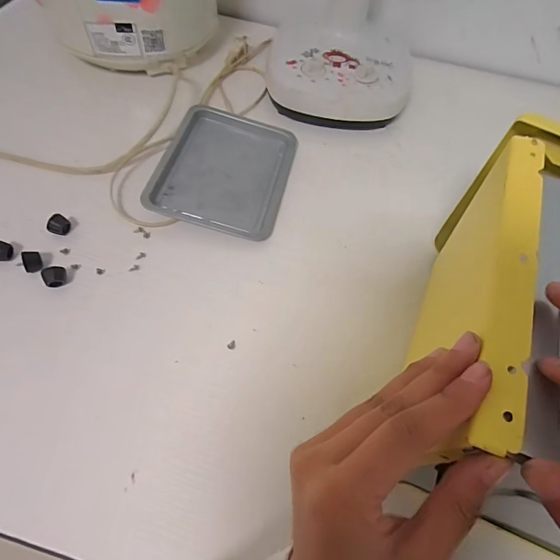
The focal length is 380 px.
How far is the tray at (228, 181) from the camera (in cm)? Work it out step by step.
Edge pixels: (163, 154), (285, 190)
Physical size ≈ 13.9 cm
Apparent size = sqrt((285 - 163)^2 + (190 - 154)^2) = 127 px
Distance from the camera = focal length * physical size / apparent size = 380 * 13.9 / 127 = 41.6 cm
